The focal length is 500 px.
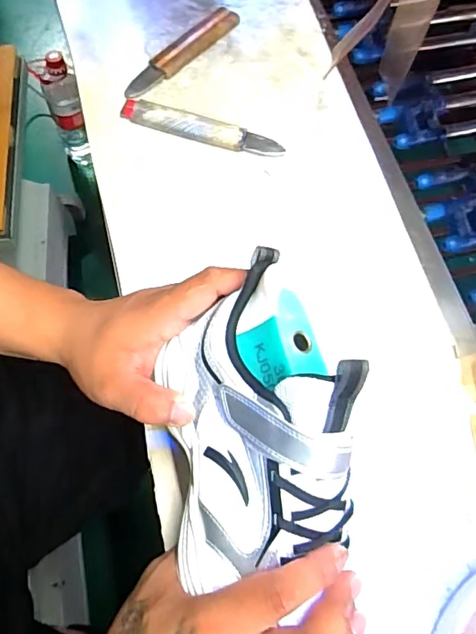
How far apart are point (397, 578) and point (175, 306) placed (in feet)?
0.866

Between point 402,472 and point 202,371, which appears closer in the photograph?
point 202,371

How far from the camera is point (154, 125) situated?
0.499 metres

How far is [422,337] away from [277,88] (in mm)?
302

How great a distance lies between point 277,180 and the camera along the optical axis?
1.597 feet

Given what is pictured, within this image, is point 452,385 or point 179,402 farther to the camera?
point 452,385

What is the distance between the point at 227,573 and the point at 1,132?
0.756m

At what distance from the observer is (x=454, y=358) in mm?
423

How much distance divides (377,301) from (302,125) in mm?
197

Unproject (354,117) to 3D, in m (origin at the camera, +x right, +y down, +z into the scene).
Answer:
(0.122, -0.209, 0.520)

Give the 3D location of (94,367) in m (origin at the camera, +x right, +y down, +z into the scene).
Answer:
(-0.094, 0.033, 0.324)

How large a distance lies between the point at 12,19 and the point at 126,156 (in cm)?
144.5

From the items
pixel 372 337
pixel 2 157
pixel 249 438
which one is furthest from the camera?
pixel 2 157

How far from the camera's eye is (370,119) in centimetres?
53.1

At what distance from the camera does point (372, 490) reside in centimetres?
40.9

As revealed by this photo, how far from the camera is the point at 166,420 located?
30.9cm

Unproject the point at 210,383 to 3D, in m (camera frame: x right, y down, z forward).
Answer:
(-0.017, 0.041, 0.308)

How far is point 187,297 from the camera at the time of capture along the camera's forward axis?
32.5cm

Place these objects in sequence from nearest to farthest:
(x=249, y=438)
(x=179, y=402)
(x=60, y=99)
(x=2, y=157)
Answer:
(x=249, y=438)
(x=179, y=402)
(x=2, y=157)
(x=60, y=99)

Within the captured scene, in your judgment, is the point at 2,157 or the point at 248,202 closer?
the point at 248,202

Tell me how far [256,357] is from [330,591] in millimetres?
138

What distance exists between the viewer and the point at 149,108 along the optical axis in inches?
19.65

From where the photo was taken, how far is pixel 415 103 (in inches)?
23.19
